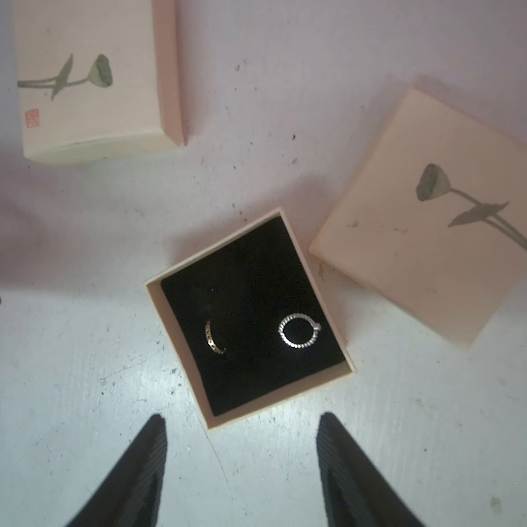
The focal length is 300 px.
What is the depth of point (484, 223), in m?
0.146
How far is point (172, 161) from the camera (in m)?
0.192
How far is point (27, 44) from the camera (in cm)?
16.8
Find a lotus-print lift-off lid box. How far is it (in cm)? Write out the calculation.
Pixel: (442, 222)
Endpoints: (394, 302), (500, 133)
Apparent size = √((500 - 394)² + (302 - 133)²) = 199 px
True size ≈ 9.5 cm
Distance = focal length · true size / apparent size = 300 · 9.5 / 199 = 14.3 cm
